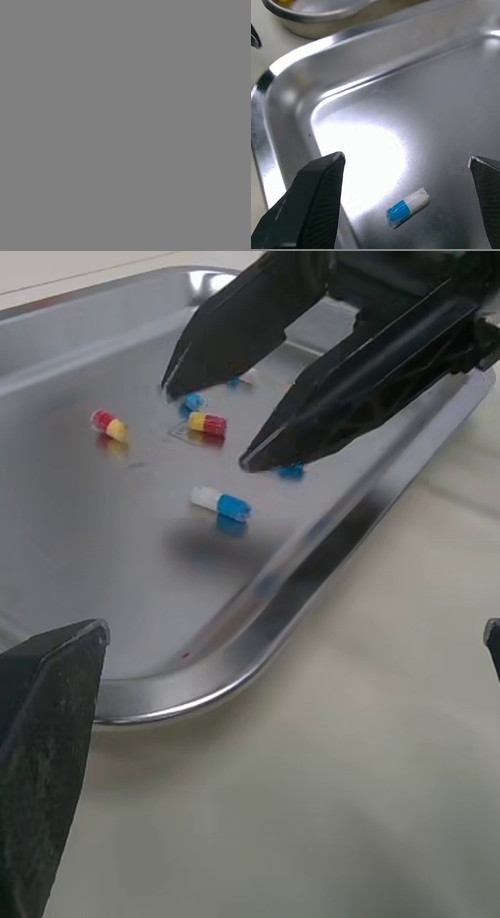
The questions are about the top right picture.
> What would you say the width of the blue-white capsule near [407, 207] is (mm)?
10mm.
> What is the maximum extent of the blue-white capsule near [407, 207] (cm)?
2.6cm.
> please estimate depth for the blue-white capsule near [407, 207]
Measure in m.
0.132m.
